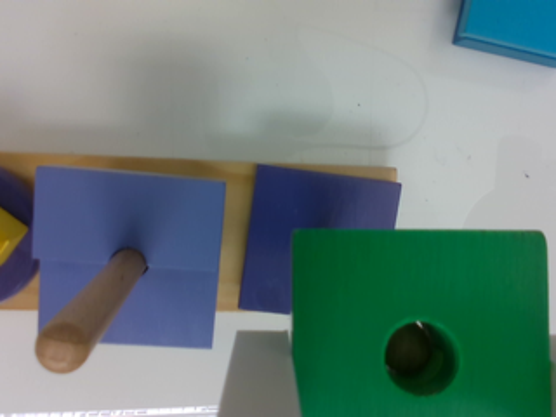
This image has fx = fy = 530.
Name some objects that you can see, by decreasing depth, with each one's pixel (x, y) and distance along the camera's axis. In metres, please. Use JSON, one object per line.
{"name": "wooden peg board", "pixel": [238, 176], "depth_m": 0.296}
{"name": "blue block", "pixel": [522, 30], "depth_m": 0.295}
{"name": "blue block", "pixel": [285, 200], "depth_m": 0.285}
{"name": "blue block", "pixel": [82, 216], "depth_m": 0.220}

